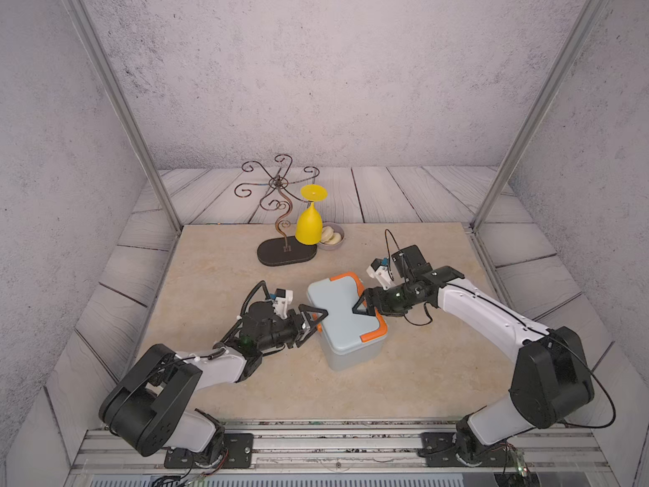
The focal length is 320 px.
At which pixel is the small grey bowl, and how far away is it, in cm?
(337, 229), 114.1 cm
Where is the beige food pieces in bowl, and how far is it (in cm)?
(329, 236), 111.5 cm
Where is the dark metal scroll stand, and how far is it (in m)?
(286, 251), 1.134 m
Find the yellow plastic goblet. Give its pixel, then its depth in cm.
(307, 229), 92.9 cm
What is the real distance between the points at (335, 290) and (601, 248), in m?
0.634
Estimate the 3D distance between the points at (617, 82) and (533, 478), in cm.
89.6
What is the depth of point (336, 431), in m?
0.781
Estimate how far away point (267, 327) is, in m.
0.701
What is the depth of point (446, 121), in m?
0.959
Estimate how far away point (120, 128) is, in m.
0.921
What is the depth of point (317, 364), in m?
0.888
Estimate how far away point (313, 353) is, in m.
0.907
